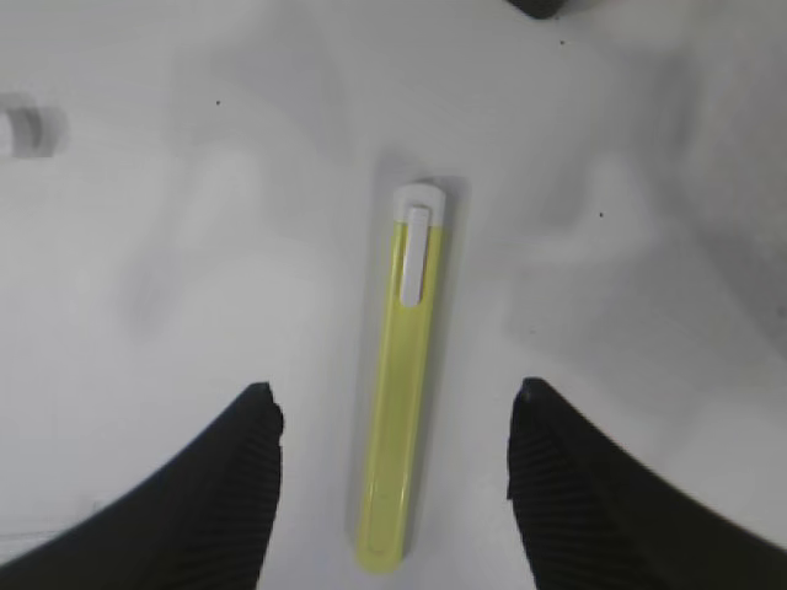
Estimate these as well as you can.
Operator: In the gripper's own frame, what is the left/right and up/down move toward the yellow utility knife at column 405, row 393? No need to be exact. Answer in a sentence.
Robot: The alignment correction needed for the yellow utility knife at column 405, row 393 in the tool frame is 1 cm to the right and 4 cm down.
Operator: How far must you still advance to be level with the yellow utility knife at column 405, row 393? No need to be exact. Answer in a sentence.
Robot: Only counting the approach direction, the yellow utility knife at column 405, row 393 is forward of the fingertip plane by 5 cm.
